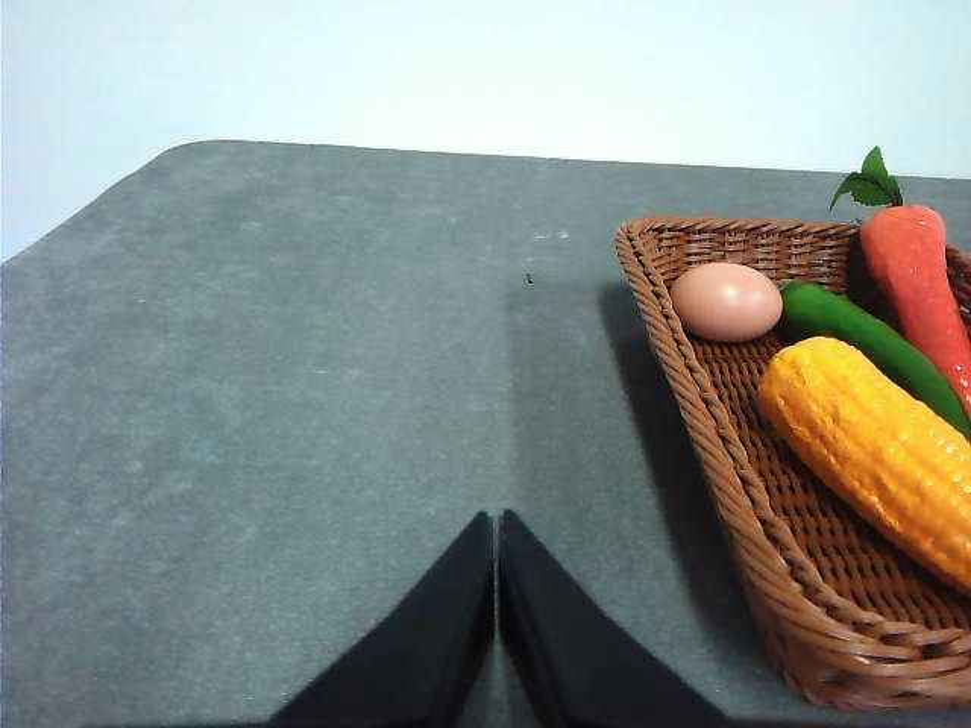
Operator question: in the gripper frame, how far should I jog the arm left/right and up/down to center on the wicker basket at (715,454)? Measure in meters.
0.072m right, then 0.038m down.
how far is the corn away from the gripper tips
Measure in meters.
0.196m.
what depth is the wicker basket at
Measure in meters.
0.231m.
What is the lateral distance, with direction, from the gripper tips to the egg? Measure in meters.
0.125m right.
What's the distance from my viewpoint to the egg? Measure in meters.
0.376m.
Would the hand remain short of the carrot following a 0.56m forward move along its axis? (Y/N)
N.
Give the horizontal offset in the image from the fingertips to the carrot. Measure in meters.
0.220m right.
